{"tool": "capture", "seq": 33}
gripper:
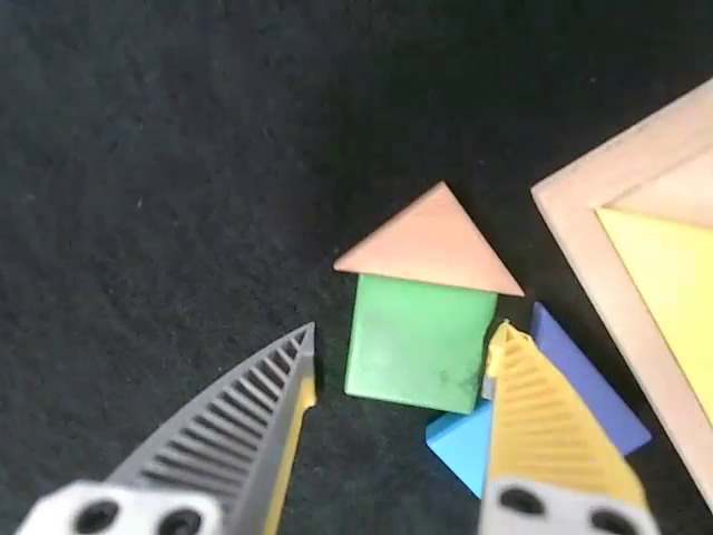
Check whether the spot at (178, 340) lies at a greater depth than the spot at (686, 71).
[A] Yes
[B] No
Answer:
A
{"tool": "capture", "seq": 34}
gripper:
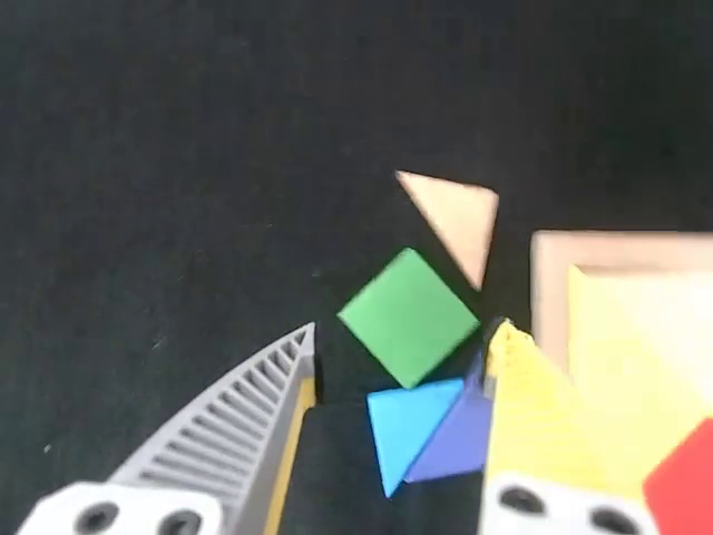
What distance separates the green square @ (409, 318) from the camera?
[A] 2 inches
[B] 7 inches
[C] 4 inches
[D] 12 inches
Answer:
B
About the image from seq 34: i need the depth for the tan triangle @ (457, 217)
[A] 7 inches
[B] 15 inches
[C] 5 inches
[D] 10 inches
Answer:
A
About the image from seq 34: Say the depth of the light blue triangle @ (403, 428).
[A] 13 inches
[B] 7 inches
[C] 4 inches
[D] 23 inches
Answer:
B
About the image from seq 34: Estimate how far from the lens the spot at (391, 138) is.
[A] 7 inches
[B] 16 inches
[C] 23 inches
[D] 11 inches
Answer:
A
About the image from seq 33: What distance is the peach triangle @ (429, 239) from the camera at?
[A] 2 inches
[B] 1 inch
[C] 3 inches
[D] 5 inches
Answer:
D
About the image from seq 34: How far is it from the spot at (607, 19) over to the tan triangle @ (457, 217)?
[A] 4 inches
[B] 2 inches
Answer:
A
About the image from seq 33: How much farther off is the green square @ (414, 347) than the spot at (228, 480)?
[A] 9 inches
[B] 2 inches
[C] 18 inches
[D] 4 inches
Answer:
B
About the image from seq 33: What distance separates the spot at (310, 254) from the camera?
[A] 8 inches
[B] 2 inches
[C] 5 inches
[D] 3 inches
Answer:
C
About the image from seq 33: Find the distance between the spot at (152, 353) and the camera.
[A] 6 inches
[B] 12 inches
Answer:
A
